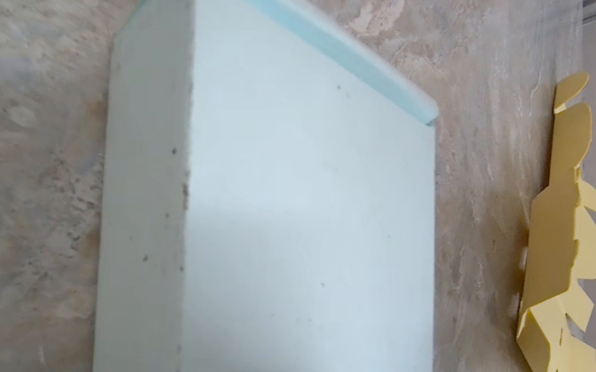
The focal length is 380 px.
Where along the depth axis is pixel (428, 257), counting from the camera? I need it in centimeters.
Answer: 13.8
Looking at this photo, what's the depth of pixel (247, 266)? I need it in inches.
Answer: 3.1
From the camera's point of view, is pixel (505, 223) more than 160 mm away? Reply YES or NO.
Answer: YES
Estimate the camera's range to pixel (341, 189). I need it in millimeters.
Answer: 106
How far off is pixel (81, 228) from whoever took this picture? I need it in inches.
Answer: 3.5
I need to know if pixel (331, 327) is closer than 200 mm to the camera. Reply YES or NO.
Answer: YES
